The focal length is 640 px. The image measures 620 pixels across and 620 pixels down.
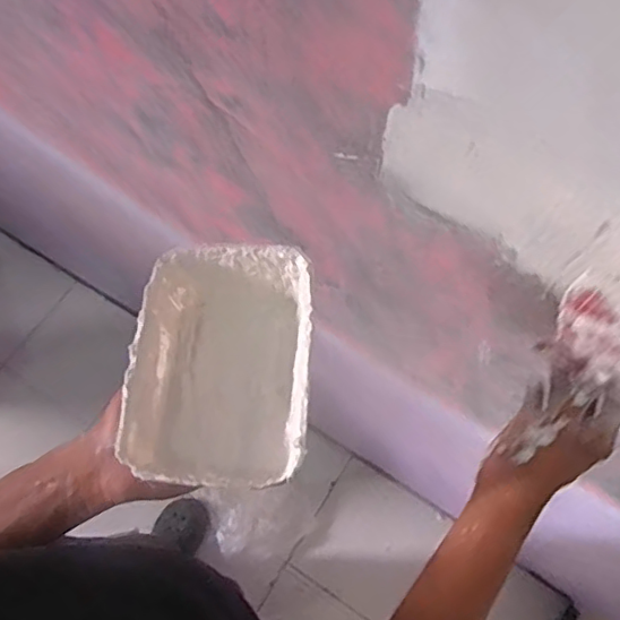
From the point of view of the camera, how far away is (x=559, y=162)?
1.275 feet

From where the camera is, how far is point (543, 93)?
350 mm

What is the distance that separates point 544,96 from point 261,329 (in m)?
0.254

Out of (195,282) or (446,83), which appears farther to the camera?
(195,282)

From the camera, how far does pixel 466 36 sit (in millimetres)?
352

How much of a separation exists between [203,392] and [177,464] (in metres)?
0.061

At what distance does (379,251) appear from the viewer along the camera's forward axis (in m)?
0.623

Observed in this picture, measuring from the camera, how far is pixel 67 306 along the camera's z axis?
1794 mm

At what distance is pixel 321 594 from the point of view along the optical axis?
5.074 ft

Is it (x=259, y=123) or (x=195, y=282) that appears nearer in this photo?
(x=195, y=282)

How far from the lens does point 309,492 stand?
162.3cm

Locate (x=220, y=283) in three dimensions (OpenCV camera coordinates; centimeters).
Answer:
(-7.1, -2.1, 50.1)

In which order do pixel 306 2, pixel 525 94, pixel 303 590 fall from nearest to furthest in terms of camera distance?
pixel 525 94 → pixel 306 2 → pixel 303 590

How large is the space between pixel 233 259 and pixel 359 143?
0.132m

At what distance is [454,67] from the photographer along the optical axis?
377mm

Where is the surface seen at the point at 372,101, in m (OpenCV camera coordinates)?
(0.044, -0.146, 0.445)

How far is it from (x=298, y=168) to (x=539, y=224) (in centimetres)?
21.8

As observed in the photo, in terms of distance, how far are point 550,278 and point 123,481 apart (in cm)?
35.0

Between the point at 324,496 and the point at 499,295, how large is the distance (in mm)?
1179

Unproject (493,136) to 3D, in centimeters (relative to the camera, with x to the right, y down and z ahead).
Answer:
(11.6, -11.0, 40.4)

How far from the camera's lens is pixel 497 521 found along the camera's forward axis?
0.482m

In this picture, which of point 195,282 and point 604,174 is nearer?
point 604,174

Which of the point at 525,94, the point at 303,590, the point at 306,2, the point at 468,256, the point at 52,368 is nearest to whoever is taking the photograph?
the point at 525,94
